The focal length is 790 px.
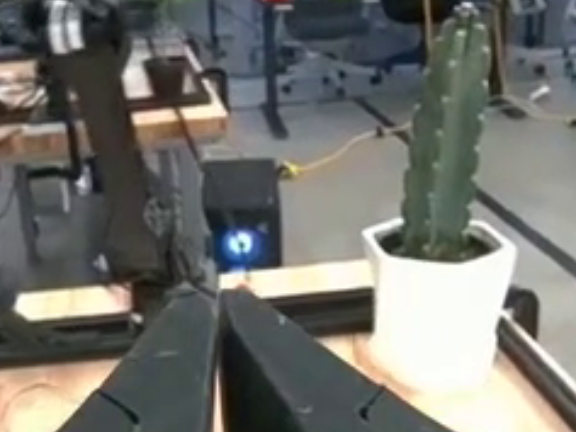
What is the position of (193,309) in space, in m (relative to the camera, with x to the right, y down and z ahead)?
(-0.012, 0.012, 0.098)

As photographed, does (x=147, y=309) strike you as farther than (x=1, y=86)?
No

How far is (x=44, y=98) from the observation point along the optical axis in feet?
6.34

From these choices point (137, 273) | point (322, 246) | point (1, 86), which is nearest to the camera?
point (137, 273)

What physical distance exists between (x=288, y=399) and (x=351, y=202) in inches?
139.19

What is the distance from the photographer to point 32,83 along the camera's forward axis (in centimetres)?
211.5

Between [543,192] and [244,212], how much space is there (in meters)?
1.87

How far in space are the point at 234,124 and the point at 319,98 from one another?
2.523ft

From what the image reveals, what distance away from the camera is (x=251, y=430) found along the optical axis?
0.09m

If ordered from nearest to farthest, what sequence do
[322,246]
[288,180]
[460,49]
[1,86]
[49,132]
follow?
[460,49] < [49,132] < [1,86] < [322,246] < [288,180]

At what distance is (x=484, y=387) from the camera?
83.7 centimetres

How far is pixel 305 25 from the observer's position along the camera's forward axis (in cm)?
476.4

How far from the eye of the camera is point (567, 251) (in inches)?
122.81

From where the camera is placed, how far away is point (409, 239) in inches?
32.19

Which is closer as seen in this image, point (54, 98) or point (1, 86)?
point (54, 98)

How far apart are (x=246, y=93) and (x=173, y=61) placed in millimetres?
3177

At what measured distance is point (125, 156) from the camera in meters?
0.76

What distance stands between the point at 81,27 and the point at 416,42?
15.782 ft

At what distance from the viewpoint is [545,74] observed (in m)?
5.45

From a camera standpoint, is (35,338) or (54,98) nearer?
(35,338)

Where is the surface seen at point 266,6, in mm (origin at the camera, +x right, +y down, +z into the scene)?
(-135, -1198, 4524)

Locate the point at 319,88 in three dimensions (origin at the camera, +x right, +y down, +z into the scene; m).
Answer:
(0.193, -0.861, 5.419)

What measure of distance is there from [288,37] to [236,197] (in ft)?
9.18
